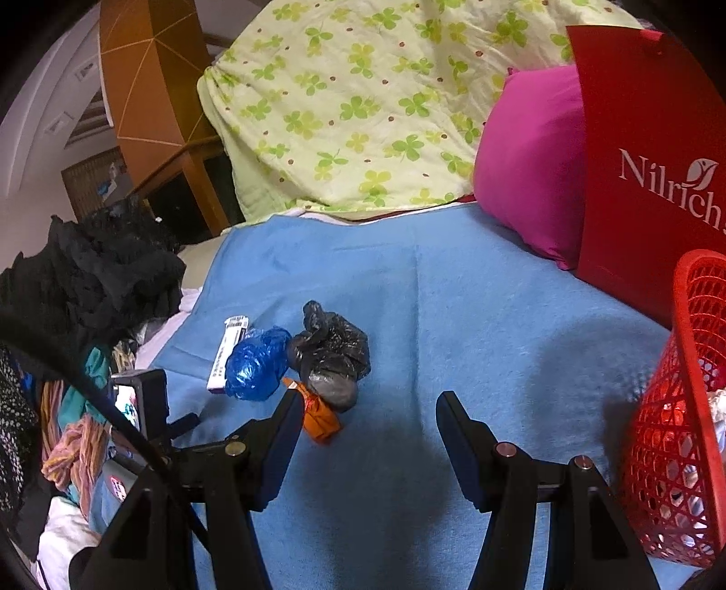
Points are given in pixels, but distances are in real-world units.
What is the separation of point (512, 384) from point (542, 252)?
0.243 m

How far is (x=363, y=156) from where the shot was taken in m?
0.774

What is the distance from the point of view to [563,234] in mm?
304

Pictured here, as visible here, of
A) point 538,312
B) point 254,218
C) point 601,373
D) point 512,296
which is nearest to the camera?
point 601,373

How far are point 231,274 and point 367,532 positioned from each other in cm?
60.6

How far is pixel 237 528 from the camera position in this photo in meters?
0.045

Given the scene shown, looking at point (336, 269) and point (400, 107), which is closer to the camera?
point (336, 269)

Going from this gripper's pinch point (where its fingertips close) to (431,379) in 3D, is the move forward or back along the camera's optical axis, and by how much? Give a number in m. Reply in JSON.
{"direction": "forward", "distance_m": 0.123}

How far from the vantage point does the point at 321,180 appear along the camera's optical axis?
0.757 m

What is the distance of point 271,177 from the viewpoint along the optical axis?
2.943 ft

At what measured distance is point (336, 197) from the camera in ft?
2.491

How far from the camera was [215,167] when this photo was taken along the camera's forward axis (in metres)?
0.834

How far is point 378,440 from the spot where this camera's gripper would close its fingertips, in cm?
11.2

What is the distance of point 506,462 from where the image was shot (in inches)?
2.66

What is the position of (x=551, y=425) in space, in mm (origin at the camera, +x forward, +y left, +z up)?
(180, -149, -86)

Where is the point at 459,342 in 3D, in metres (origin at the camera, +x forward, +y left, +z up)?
(0.277, -0.094, -0.023)

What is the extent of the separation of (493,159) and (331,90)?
652 mm

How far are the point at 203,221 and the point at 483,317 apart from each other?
1014 mm

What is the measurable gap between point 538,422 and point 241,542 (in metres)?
0.224

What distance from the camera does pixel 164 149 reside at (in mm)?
671

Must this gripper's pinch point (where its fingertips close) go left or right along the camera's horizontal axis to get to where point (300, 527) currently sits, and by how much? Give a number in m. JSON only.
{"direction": "left", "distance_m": 0.055}

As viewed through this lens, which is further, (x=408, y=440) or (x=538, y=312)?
(x=538, y=312)

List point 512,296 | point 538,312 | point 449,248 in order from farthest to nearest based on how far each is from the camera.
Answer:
point 449,248
point 512,296
point 538,312

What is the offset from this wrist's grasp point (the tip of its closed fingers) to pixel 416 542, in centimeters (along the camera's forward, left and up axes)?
(1.8, -3.3, -11.8)

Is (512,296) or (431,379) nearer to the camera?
(431,379)

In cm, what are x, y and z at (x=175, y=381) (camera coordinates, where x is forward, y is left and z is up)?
(36.7, 31.1, -9.9)

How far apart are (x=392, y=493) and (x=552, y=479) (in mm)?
149
